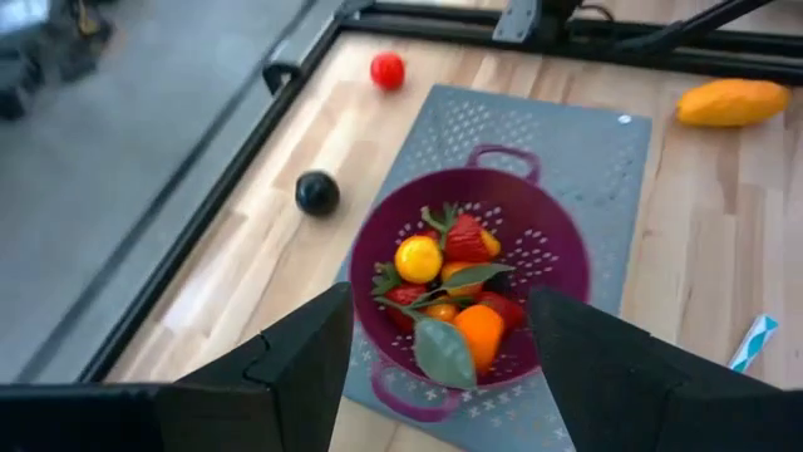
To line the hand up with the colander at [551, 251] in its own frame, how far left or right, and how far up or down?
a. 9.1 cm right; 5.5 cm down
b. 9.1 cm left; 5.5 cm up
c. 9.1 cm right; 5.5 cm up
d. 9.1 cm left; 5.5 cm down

a

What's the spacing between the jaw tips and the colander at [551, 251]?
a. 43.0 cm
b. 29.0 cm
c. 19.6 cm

c

